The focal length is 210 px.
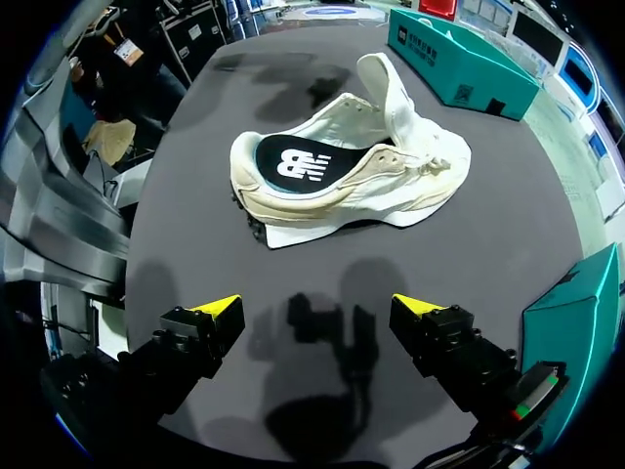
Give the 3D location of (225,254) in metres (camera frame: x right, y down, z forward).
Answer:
(-0.113, 0.037, 0.235)

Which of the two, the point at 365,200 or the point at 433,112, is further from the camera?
the point at 433,112

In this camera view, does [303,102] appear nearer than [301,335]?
No

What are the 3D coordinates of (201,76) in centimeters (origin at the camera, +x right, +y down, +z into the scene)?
(-36.1, -46.4, 44.9)

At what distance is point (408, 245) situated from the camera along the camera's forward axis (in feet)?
0.72

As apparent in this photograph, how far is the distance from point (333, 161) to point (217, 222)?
169mm

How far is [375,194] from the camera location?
17.4 cm

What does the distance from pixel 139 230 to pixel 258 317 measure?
26.8cm

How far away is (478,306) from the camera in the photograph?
182mm

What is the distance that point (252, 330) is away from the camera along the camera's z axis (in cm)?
20.0

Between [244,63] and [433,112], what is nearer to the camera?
[433,112]

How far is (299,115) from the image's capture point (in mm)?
314

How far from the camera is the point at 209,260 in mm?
234

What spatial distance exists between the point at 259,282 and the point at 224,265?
51 mm

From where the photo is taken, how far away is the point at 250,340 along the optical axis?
0.20m

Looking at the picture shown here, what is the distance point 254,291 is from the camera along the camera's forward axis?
217 millimetres

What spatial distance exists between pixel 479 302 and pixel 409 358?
0.11 meters
